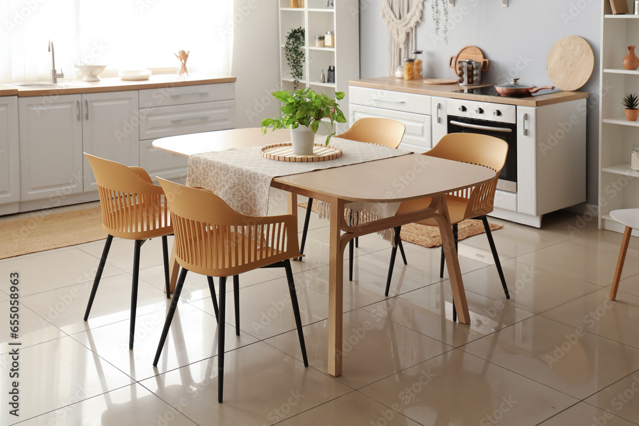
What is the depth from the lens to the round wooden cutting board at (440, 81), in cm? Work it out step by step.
Edges: (422, 81), (457, 81)
Actual size across the line of sight ≈ 27.4 cm
Size in pixels = 457 - 422 = 35 px
Focal length ≈ 660 px
Depth = focal length · actual size / size in pixels = 660 · 27.4 / 35 = 516.7 cm
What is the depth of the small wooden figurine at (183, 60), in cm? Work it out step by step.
Edges: (181, 49), (180, 76)
Actual size across the line of sight ≈ 23.8 cm
Size in pixels = √((181 - 180)² + (76 - 49)²) = 27 px
Depth = focal length · actual size / size in pixels = 660 · 23.8 / 27 = 581.8 cm
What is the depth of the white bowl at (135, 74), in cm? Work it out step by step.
Edges: (118, 75), (151, 74)
Actual size across the line of sight ≈ 28.1 cm
Size in pixels = √((151 - 118)² + (75 - 74)²) = 33 px
Depth = focal length · actual size / size in pixels = 660 · 28.1 / 33 = 562.0 cm
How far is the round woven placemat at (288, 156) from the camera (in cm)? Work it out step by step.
Edges: (260, 151), (342, 153)
Actual size across the line of sight ≈ 39.2 cm
Size in pixels = √((342 - 260)² + (153 - 151)²) = 82 px
Depth = focal length · actual size / size in pixels = 660 · 39.2 / 82 = 315.5 cm
